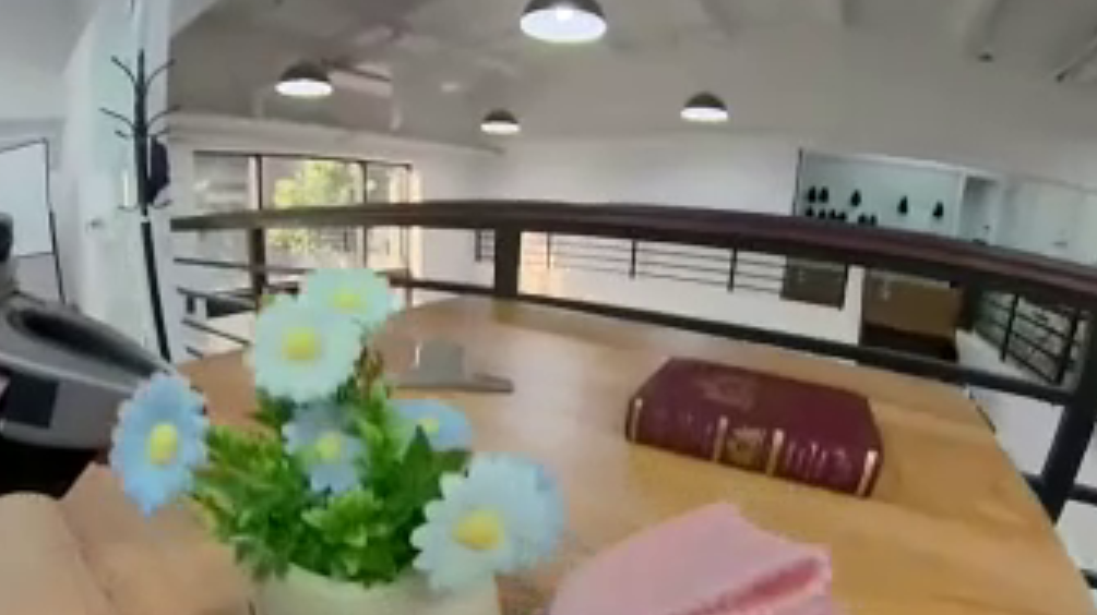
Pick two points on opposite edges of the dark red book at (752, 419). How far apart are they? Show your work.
True size ≈ 21.0 cm
Opposite edges: (638, 394), (877, 448)
Apparent size = √((877 - 638)² + (448 - 394)²) = 245 px
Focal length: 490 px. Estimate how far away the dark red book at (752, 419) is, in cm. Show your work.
Depth = focal length · true size / apparent size = 490 · 21.0 / 245 = 42.0 cm
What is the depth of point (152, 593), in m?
0.223
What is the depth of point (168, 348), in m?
1.927
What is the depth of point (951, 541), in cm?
31.5
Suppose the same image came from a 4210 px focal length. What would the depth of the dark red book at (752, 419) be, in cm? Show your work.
Depth = focal length · true size / apparent size = 4210 · 21.0 / 245 = 360.9 cm
